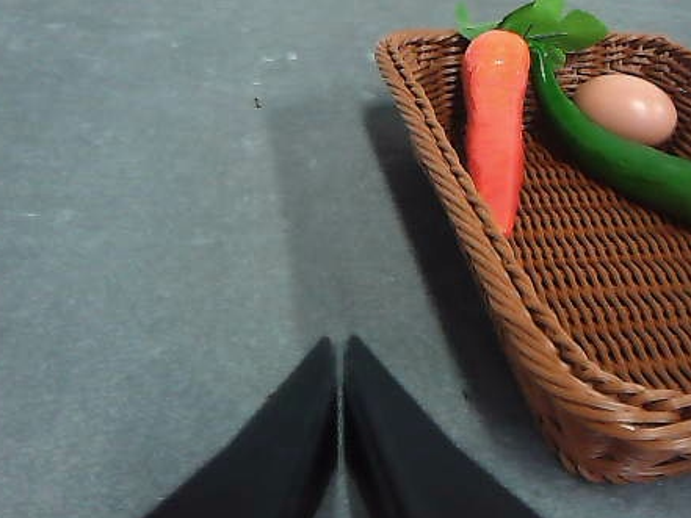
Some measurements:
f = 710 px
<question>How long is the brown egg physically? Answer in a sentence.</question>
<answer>The object referred to as the brown egg is roughly 58 mm long.</answer>
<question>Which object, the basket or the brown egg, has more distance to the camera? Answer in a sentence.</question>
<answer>Of the basket and the brown egg, the one farther from the camera is the brown egg.</answer>
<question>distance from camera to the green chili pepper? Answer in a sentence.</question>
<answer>The distance from the camera to the green chili pepper is 360 mm.</answer>
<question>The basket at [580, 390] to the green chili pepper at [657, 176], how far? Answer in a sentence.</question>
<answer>The distance from the basket to the green chili pepper is 198 mm.</answer>
